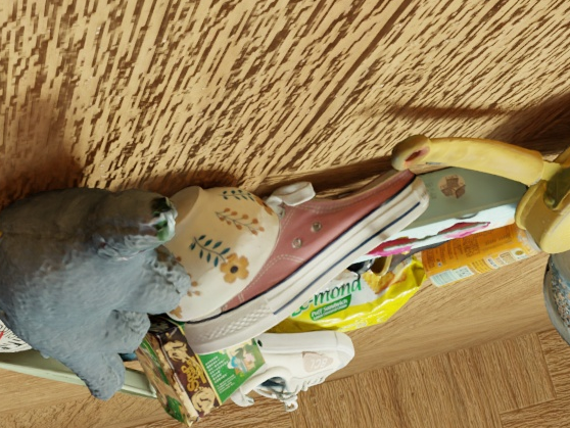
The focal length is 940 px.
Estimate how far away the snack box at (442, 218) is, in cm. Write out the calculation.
Opposite edges: (359, 257), (514, 211)
Physical size ≈ 15.2 cm
Size in pixels = √((514 − 359)² + (257 − 211)²) = 162 px
Distance from the camera = focal length × physical size ÷ size in pixels = 940 × 15.2 ÷ 162 = 88.2 cm
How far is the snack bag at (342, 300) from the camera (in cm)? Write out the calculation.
Opposite edges: (274, 327), (422, 285)
Physical size ≈ 20.6 cm
Size in pixels = √((422 − 274)² + (327 − 285)²) = 154 px
Distance from the camera = focal length × physical size ÷ size in pixels = 940 × 20.6 ÷ 154 = 125.7 cm
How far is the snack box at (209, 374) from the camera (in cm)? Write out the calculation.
Opposite edges: (173, 418), (255, 339)
Physical size ≈ 12.1 cm
Size in pixels = √((255 − 173)² + (418 − 339)²) = 114 px
Distance from the camera = focal length × physical size ÷ size in pixels = 940 × 12.1 ÷ 114 = 99.8 cm
